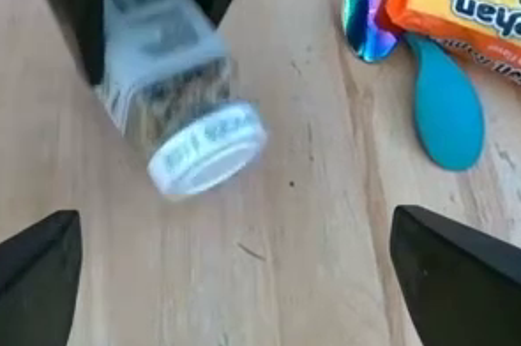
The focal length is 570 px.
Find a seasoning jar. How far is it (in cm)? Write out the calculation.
Location: (196, 129)
Opposite edges: (102, 103), (212, 29)
Size in pixels = sqrt((212 - 102)^2 + (103 - 29)^2) = 133 px
True size: about 4.9 cm
Depth = focal length * true size / size in pixels = 570 * 4.9 / 133 = 21.0 cm
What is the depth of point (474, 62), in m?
0.304
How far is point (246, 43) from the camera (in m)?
0.293
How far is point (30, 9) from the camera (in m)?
0.286
